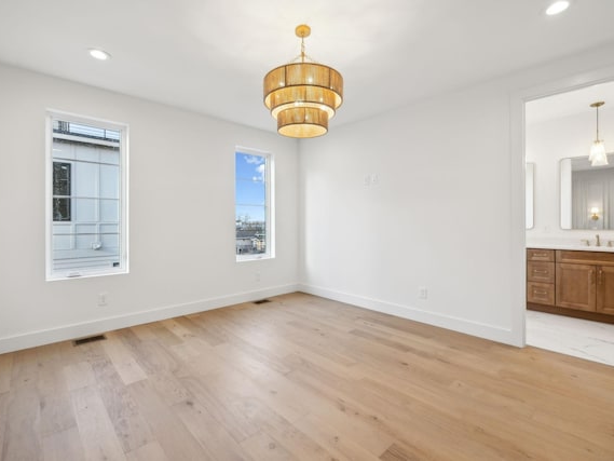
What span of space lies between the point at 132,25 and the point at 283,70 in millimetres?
1334

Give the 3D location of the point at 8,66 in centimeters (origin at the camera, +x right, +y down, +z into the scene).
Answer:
(-287, -157, 285)

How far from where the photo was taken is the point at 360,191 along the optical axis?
4.60 m

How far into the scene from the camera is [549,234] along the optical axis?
482 cm

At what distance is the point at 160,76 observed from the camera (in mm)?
3121

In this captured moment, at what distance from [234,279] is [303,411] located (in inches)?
112

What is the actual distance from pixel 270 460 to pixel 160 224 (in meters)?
3.08

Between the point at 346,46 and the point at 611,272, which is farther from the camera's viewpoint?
the point at 611,272

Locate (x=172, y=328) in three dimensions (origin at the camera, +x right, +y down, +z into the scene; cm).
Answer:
(-159, 116, 358)

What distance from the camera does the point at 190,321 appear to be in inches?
152

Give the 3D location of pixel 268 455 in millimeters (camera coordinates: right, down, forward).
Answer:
(-214, 1220, 1675)

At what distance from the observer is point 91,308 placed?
132 inches

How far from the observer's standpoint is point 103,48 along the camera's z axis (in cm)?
261

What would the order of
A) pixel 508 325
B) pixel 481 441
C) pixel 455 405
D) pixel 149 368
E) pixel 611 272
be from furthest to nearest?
pixel 611 272 → pixel 508 325 → pixel 149 368 → pixel 455 405 → pixel 481 441

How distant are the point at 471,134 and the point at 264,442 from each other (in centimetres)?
354

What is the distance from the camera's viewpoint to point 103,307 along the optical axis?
3.43 m

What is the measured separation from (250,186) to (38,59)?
2.87 meters

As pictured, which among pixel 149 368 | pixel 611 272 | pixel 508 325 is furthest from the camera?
pixel 611 272

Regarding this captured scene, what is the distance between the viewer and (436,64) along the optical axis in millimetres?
2999

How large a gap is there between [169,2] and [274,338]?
307 centimetres

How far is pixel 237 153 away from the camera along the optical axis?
484 centimetres

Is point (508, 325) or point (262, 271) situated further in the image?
point (262, 271)
